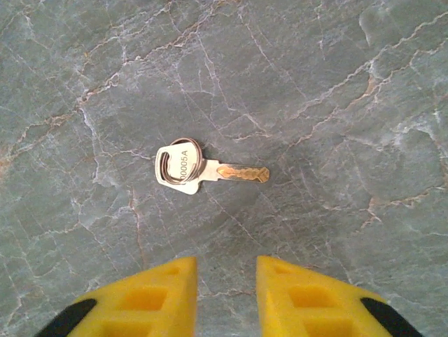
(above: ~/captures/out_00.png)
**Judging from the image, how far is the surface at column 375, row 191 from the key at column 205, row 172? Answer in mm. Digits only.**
73

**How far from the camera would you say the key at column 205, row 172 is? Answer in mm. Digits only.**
127

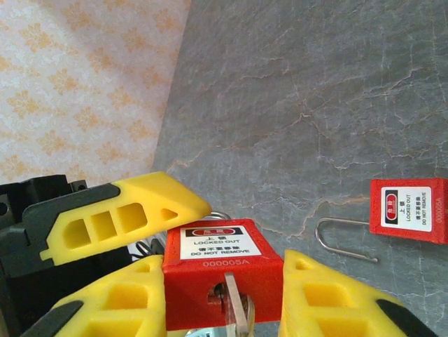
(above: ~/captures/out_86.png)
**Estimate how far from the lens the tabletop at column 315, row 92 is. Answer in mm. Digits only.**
280

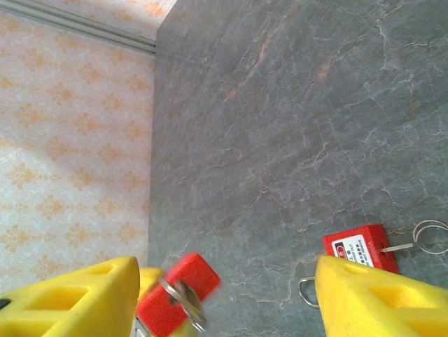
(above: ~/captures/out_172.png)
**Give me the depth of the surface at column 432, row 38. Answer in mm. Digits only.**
195

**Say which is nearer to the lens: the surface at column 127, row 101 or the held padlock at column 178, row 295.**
held padlock at column 178, row 295

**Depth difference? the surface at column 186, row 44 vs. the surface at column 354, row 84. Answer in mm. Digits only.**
331

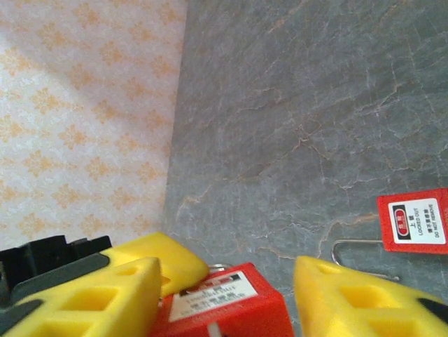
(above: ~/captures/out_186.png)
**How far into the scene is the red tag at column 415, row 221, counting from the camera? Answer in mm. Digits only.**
174

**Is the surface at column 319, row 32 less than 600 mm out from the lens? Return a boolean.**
True

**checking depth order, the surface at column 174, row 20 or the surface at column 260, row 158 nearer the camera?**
surface at column 260, row 158

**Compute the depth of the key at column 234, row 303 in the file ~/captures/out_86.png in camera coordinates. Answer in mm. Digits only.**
71

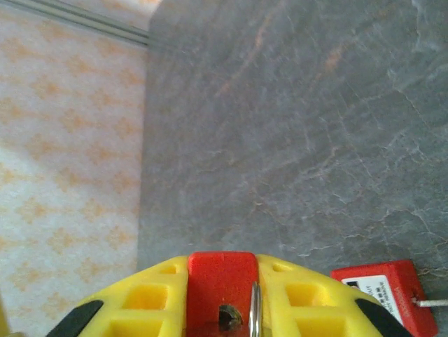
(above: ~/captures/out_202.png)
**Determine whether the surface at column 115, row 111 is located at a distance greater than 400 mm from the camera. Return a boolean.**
True

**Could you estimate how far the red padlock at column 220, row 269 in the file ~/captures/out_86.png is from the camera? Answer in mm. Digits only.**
79

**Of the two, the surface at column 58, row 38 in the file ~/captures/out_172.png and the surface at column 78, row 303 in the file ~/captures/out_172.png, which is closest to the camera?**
surface at column 78, row 303 in the file ~/captures/out_172.png

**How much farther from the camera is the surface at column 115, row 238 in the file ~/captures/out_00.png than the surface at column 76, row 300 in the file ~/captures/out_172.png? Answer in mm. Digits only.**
67

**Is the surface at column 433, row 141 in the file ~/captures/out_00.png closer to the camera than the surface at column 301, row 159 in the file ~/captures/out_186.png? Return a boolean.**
True

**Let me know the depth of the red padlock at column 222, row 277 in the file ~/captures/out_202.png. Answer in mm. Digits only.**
77

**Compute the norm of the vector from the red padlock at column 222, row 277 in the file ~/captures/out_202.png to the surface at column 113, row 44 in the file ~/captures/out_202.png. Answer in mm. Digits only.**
802

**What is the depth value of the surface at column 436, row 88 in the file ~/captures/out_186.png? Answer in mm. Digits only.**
188

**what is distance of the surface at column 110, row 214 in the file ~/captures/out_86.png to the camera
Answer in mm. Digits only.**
112

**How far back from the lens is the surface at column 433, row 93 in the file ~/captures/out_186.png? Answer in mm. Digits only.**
189

